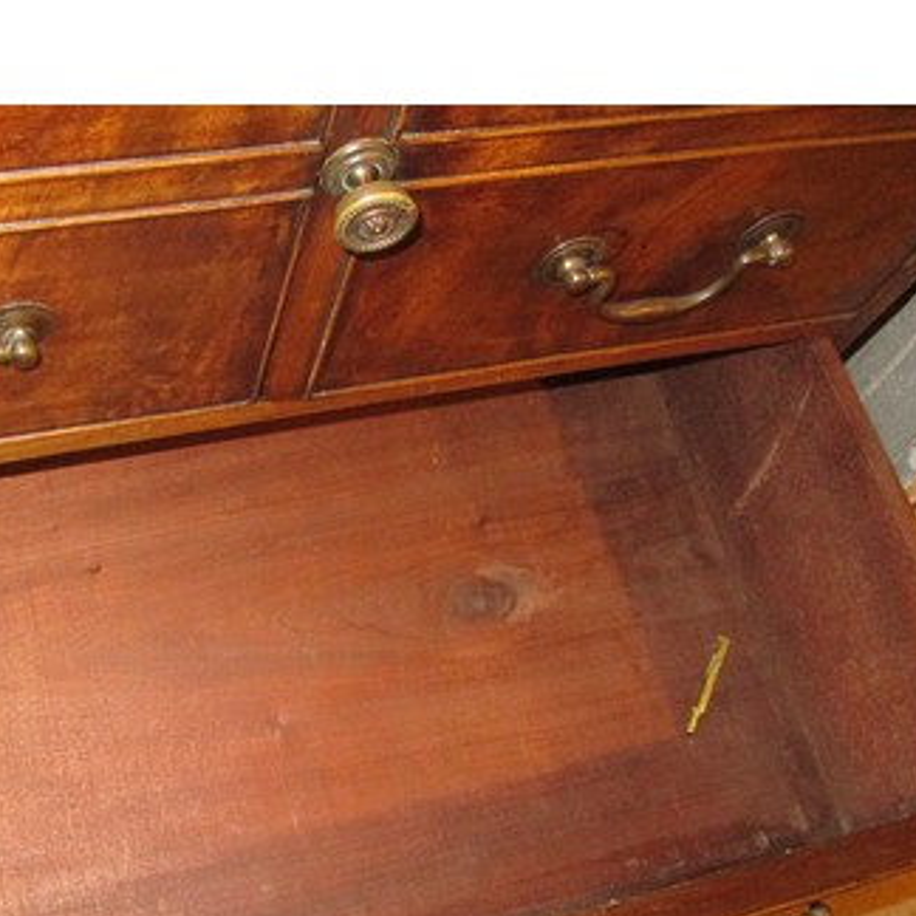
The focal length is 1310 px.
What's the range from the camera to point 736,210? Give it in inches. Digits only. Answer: 21.3
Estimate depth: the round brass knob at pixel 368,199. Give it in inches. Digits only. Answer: 17.7
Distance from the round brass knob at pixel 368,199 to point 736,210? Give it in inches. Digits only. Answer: 7.3
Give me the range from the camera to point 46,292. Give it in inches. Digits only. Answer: 18.6
